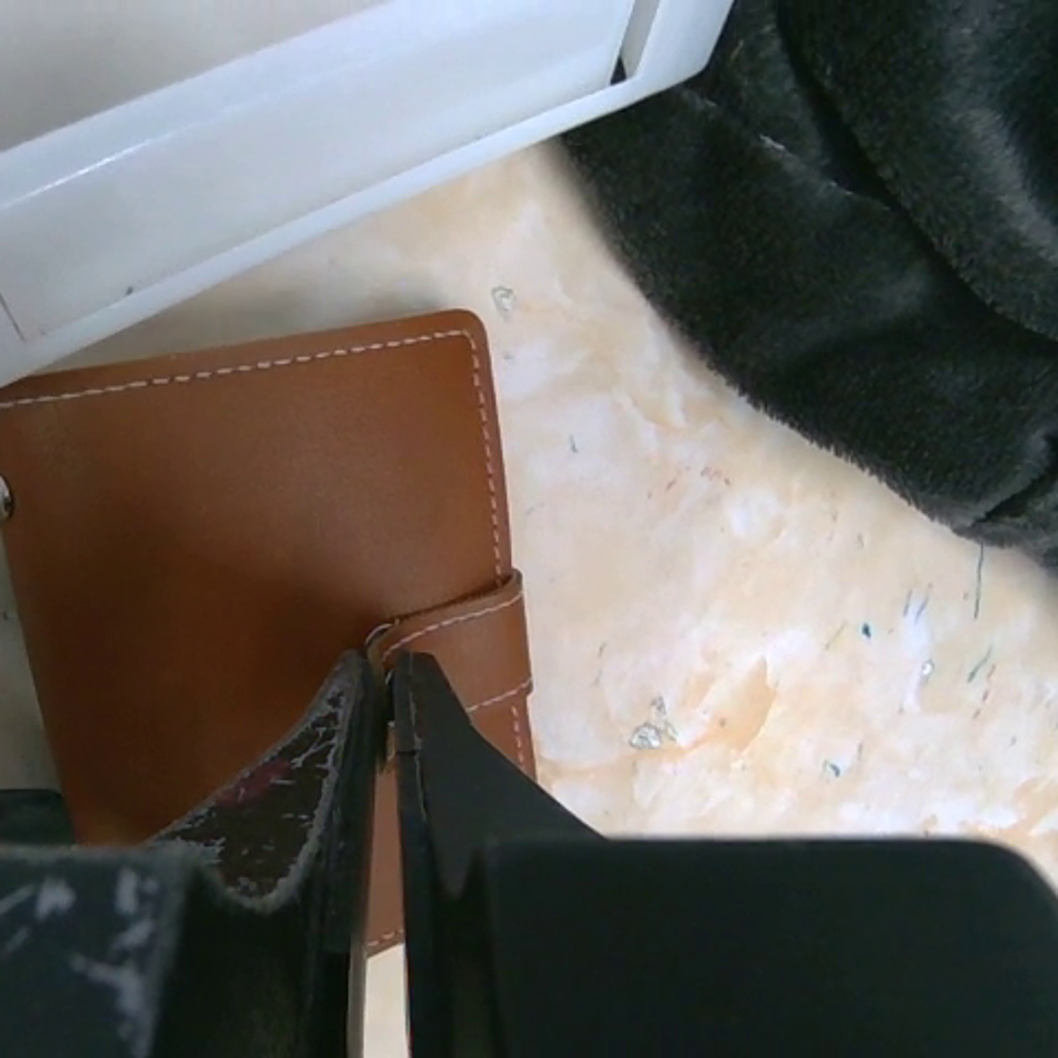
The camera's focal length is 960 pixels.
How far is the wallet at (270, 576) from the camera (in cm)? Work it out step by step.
Physical size ≈ 7.7 cm
Endpoints: (20, 621), (508, 535)
Size in pixels = √((508 − 20)² + (621 − 535)²) = 496 px
Depth = focal length × physical size / size in pixels = 960 × 7.7 / 496 = 14.9 cm
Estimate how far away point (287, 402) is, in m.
0.14
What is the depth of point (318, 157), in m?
0.12
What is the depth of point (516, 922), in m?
0.03
